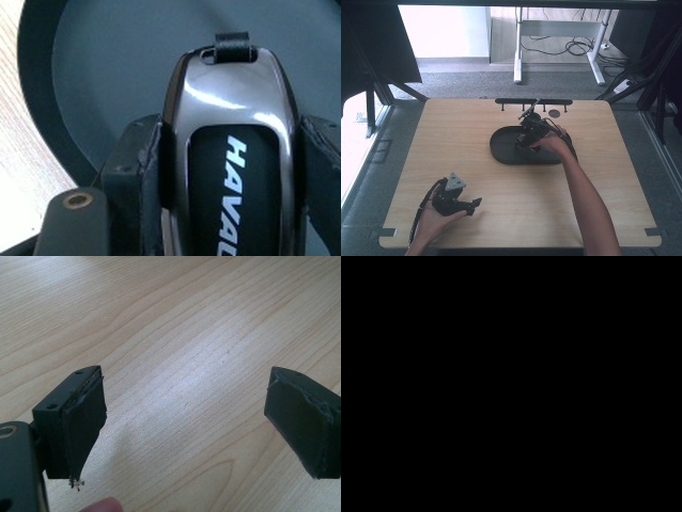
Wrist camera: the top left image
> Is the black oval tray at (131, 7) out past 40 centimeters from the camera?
no
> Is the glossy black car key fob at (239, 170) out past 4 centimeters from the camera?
yes
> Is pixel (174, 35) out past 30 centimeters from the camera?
no
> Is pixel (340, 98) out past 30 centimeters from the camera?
no
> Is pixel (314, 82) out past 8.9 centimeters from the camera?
yes
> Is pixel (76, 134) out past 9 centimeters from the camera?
yes
